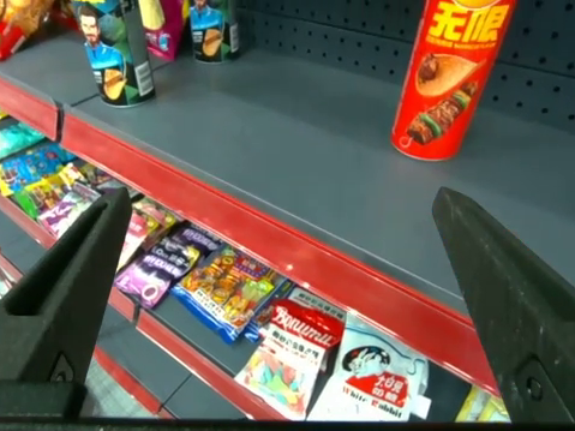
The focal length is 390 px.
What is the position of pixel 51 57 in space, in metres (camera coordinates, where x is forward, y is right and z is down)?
(0.561, -0.350, -0.236)

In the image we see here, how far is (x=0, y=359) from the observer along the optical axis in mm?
64

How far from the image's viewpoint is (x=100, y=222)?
0.337ft

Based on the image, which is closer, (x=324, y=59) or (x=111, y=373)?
(x=324, y=59)

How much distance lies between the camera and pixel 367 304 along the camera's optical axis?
0.980ft

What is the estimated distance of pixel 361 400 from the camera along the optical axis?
2.000 feet

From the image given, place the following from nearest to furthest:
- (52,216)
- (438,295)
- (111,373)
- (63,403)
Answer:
(63,403), (438,295), (52,216), (111,373)

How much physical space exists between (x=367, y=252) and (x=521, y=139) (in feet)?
0.820

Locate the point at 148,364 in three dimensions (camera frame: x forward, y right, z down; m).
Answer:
(1.067, -0.384, 0.411)

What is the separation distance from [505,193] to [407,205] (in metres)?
0.093

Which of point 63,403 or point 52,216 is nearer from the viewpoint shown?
point 63,403

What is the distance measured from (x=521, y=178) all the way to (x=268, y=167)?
0.231 m

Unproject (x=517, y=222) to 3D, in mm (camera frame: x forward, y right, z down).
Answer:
(339, 184, 6)

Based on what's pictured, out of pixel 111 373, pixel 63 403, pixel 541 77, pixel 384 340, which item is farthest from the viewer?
pixel 111 373

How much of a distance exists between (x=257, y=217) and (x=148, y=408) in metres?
0.881

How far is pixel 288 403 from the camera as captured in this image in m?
0.619

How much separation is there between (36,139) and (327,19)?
0.961m

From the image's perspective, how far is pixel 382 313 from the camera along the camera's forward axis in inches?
11.62

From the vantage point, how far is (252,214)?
0.334 m

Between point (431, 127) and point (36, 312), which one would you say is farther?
point (431, 127)

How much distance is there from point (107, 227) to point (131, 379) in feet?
3.580

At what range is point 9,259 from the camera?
1.239 m

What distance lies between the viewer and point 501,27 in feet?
1.043
